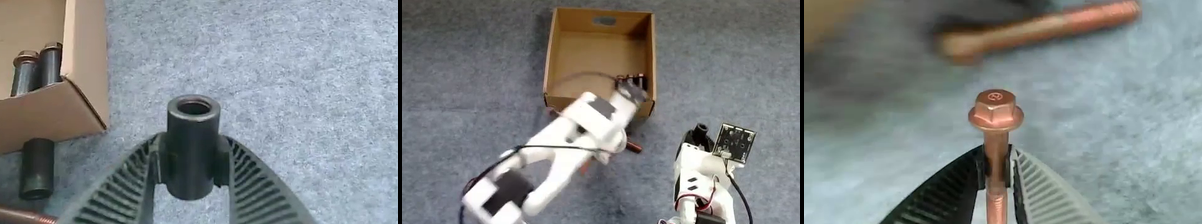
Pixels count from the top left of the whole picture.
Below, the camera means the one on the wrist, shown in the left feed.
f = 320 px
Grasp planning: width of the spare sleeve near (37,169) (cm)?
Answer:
1.9
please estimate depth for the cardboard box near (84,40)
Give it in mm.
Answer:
213
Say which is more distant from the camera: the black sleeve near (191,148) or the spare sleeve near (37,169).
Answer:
spare sleeve
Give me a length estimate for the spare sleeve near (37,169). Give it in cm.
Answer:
3.6
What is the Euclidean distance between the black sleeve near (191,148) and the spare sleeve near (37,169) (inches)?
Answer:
5.4
